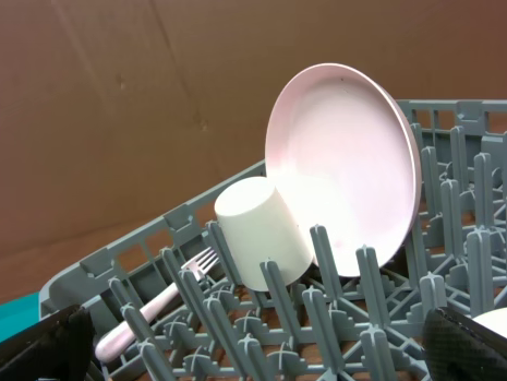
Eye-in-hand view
Prompt: Tell me which way, left or right, the TCP should go for the fork located at (119,338).
Response: left

Prompt: Forward distance along the tool axis, fingertips to the plate located at (341,149)? I need it in centimetres.
Response: 24.2

Prompt: find the forward offset of the cup located at (258,225) from the fingertips along the tool axis
I need it in centimetres.
Response: 18.6

Prompt: The plate located at (341,149), relative to the gripper: left side or right side?
Response: right

Prompt: At what distance from the camera does the fork located at (119,338) appear? I need it in centimetres.
Response: 34.1

Prompt: How far up or down in the gripper frame must the TCP shift to be aligned with the fork located at (119,338)? I need it in centimetres. Positive means up.
Response: -19.7

